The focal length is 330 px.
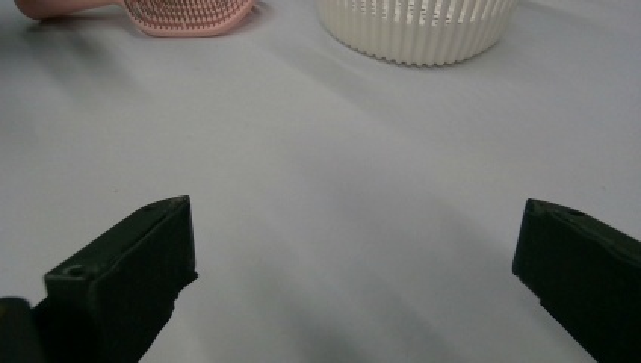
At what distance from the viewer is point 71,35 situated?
0.30 meters

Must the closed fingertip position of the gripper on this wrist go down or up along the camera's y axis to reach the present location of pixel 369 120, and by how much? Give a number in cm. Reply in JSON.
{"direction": "up", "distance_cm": 4.3}

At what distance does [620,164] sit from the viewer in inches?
6.54

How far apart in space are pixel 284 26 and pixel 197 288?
0.22 m

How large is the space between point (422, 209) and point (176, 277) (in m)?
0.12

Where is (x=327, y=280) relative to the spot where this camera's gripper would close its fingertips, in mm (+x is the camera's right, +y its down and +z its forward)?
(-6, 36, 28)

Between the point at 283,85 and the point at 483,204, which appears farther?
the point at 283,85

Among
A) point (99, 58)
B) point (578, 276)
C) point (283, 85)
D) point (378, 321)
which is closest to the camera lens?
point (578, 276)

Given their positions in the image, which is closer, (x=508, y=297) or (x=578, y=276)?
(x=578, y=276)

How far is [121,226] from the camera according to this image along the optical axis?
72 millimetres

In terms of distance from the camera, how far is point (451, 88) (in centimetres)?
21.1

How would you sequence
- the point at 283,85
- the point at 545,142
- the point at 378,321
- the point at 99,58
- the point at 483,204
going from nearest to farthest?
the point at 378,321 < the point at 483,204 < the point at 545,142 < the point at 283,85 < the point at 99,58

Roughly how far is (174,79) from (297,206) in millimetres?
150

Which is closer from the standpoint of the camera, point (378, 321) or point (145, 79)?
point (378, 321)

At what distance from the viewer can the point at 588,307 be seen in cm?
6.9

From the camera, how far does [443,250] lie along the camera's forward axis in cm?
14.5

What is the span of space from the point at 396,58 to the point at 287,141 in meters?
0.10

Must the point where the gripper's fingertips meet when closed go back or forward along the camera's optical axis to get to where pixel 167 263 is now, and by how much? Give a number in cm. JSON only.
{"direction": "back", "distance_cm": 3.7}

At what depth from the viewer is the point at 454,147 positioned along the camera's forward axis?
0.593 feet

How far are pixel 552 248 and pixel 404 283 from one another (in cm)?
6.8

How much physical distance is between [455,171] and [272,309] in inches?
4.44

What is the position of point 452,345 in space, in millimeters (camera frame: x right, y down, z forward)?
(49, 61, 121)

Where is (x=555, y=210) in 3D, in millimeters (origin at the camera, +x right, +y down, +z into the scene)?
(56, 7, 78)

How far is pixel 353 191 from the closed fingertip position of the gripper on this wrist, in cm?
5.6

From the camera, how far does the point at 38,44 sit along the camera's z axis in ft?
0.96

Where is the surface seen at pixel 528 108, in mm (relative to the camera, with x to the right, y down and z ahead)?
(125, -44, 195)

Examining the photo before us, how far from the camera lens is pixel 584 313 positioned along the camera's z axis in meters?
0.07
